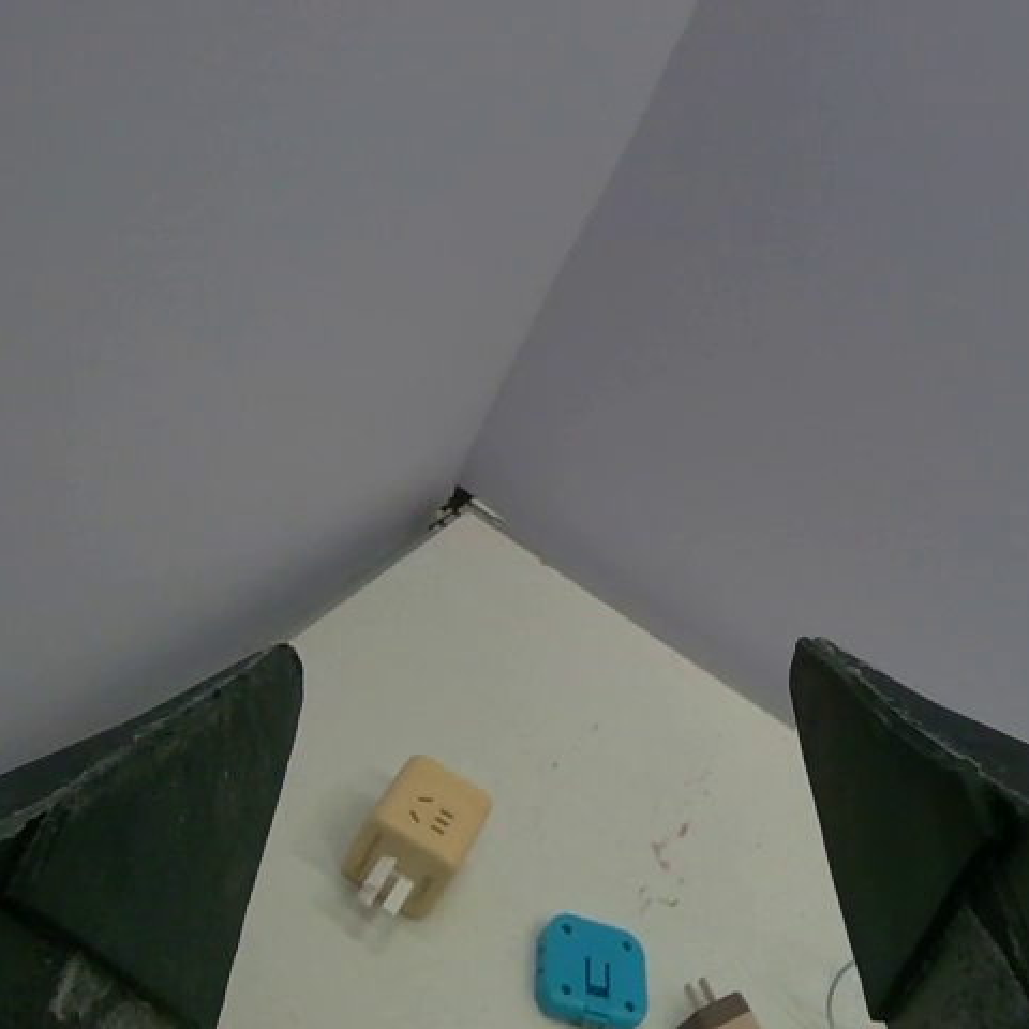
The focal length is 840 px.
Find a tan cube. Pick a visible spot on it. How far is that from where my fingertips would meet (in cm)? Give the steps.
Where the fingertips would meet: pixel (548, 659), depth ≈ 14.8 cm
Tan cube: pixel (421, 832), depth ≈ 44.2 cm
Forward = object depth - fingertip depth = 44.2 - 14.8 = 29.4 cm
Right of the fingertips ≈ -8.4 cm
Down from the fingertips ≈ 14.1 cm
Total distance = √(forward² + right² + down²) = √(29.4² + (-8.4)² + 14.1²) = 33.7 cm
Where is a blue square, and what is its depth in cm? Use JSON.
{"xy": [597, 972], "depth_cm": 47.0}
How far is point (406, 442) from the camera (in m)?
0.66
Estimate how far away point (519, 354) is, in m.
0.78
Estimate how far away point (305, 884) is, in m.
0.45
